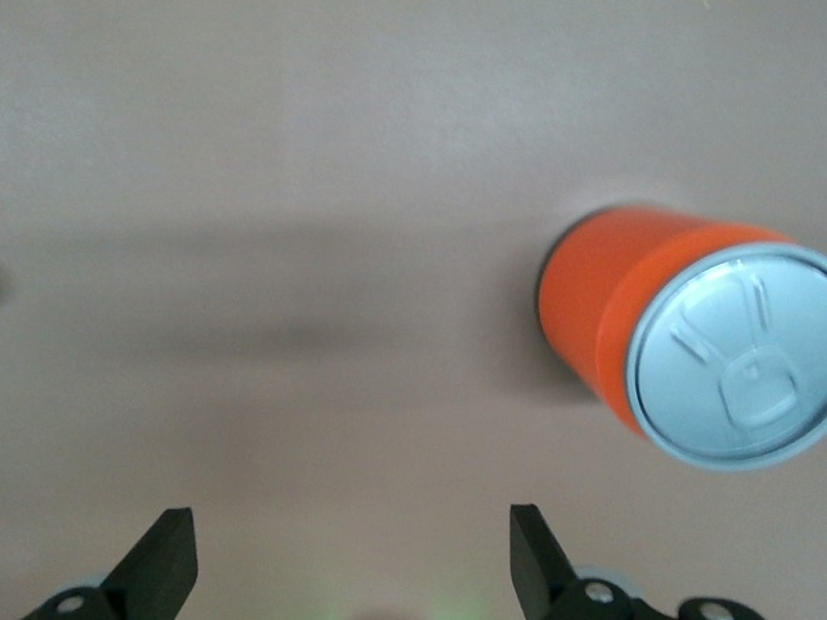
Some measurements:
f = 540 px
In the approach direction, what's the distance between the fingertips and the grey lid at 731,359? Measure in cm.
The grey lid at 731,359 lies ahead of the gripper tips, along the gripper axis, by 20.4 centimetres.
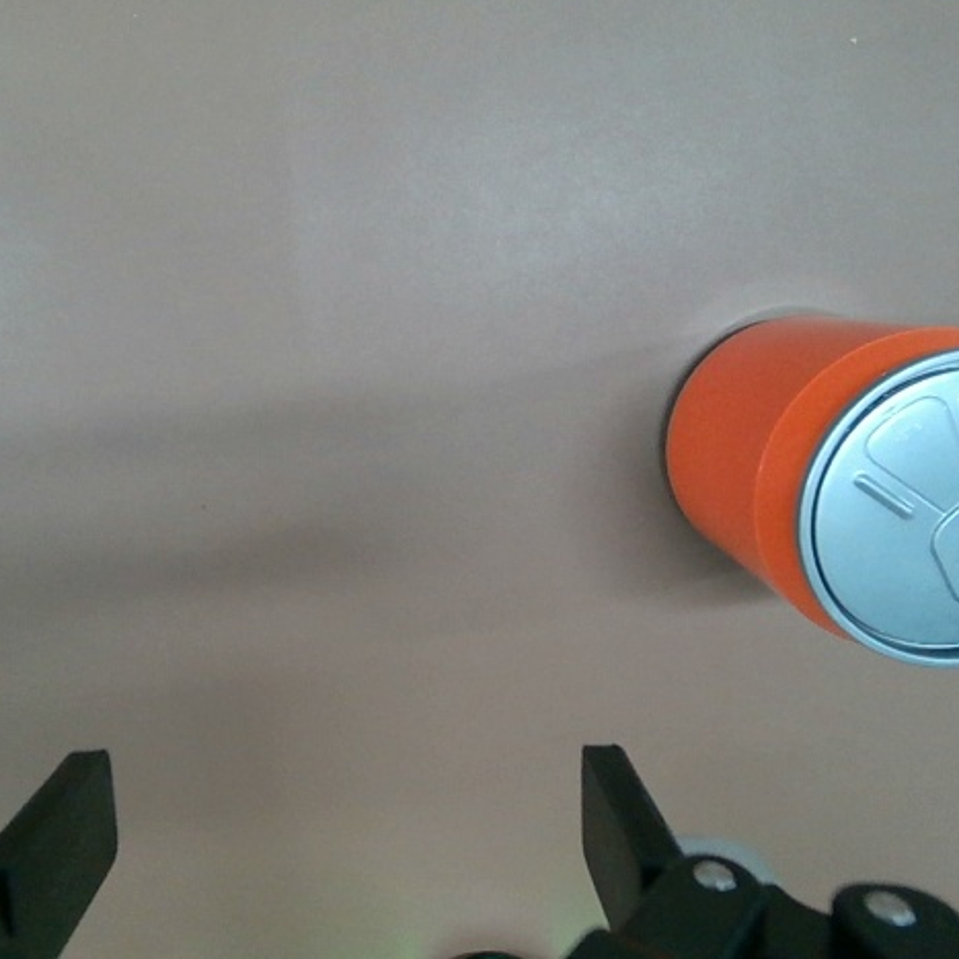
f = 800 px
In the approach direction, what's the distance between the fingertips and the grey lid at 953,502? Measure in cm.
The grey lid at 953,502 lies ahead of the gripper tips, along the gripper axis, by 23.1 centimetres.
